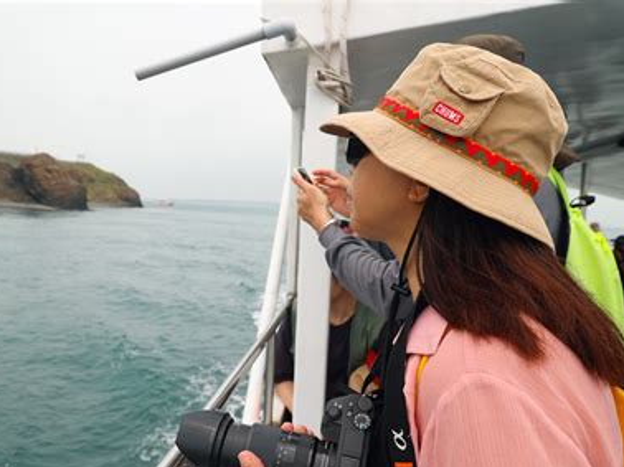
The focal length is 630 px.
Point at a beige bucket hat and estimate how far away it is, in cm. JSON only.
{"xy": [468, 131], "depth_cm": 65.8}
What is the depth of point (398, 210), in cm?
72.2
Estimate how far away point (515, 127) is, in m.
0.65
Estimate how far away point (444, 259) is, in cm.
65.7
